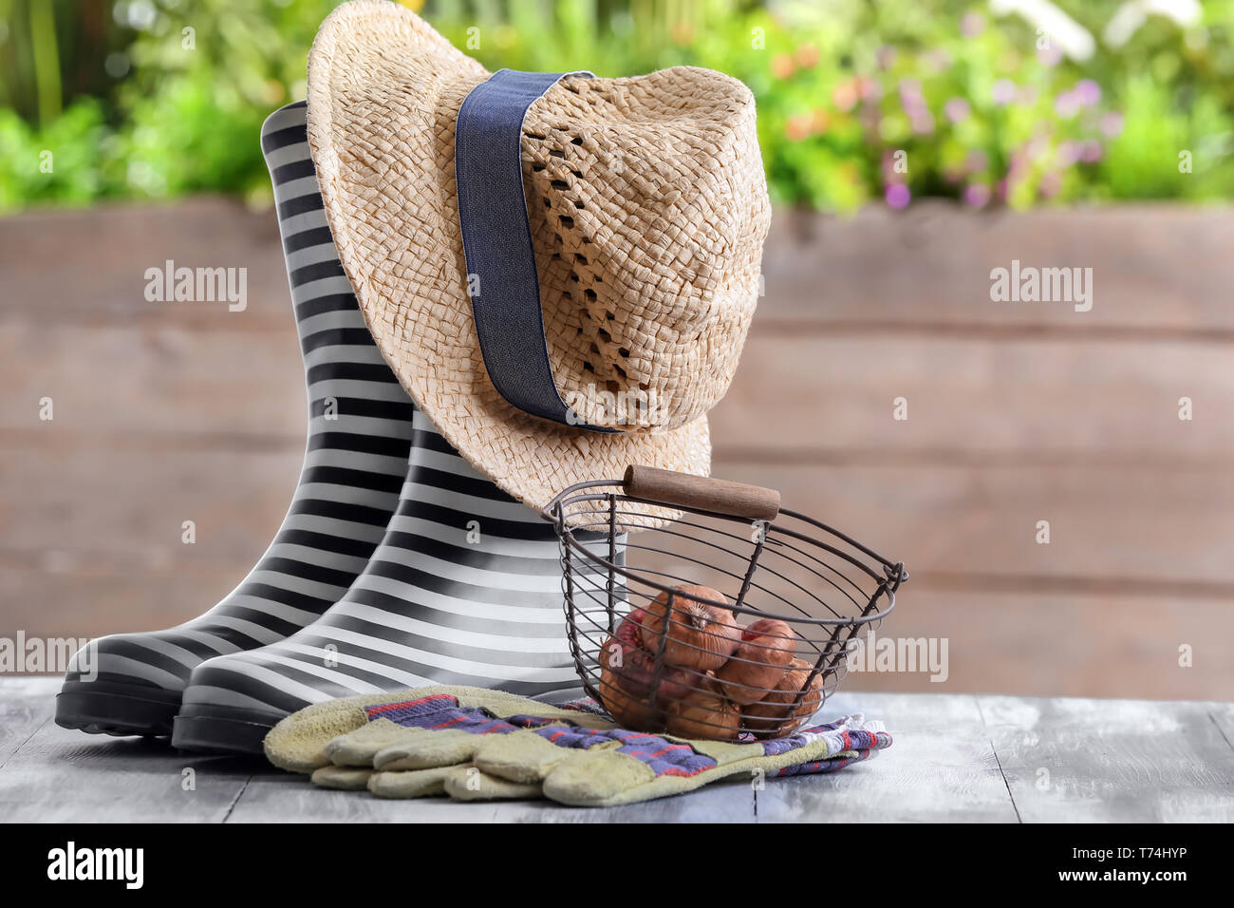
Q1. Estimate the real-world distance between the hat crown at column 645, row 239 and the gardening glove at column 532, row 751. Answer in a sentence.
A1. They're about 27.8cm apart.

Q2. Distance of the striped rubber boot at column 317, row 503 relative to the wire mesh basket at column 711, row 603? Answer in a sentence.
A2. It's about 30.6cm.

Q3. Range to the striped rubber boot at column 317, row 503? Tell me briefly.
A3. Roughly 108.9cm.

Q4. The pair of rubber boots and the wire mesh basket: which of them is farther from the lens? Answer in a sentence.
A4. That would be the pair of rubber boots.

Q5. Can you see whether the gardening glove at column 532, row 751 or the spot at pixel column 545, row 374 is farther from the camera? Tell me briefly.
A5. Probably the spot at pixel column 545, row 374.

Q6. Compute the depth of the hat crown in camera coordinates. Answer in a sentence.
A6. It's roughly 97.2cm from the lens.

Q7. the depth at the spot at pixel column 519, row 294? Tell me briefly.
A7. Close to 98.3cm.

